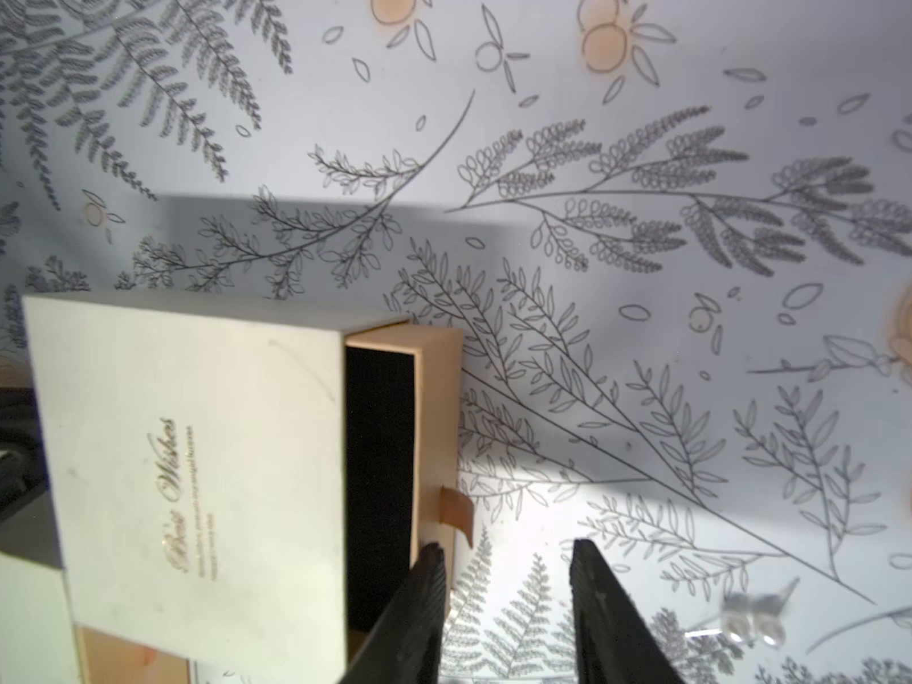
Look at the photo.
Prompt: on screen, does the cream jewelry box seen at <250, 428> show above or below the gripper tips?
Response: Above

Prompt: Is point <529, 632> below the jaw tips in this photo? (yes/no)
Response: Yes

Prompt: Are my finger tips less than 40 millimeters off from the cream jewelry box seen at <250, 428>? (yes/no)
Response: No

